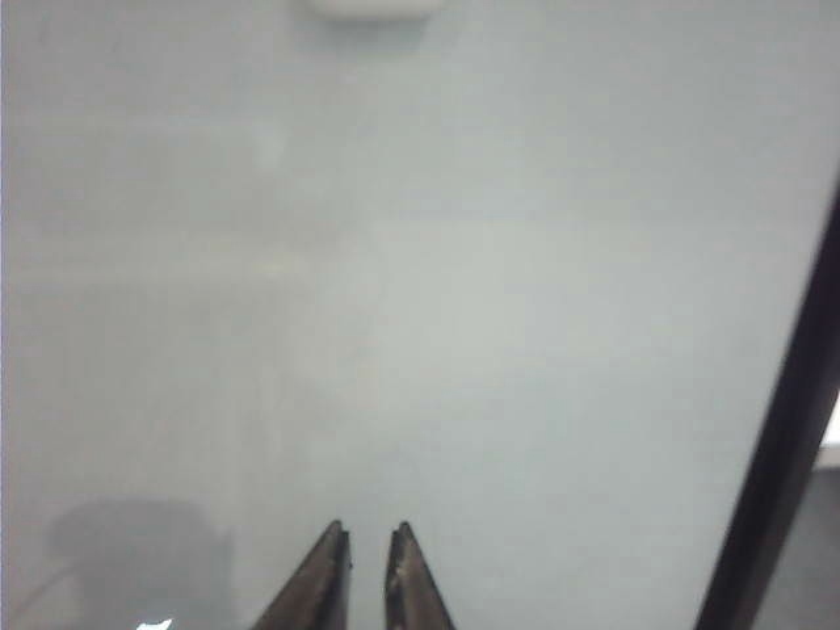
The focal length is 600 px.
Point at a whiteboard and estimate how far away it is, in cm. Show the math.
Pixel: (499, 290)
Opposite edges: (9, 314), (794, 314)
Size in pixels = 794 - 9 = 785 px
Physical size: about 46.2 cm
Distance = focal length * physical size / size in pixels = 600 * 46.2 / 785 = 35.3 cm
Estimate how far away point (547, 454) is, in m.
0.409
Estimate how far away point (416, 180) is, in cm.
31.0
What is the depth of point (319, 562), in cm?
8.1
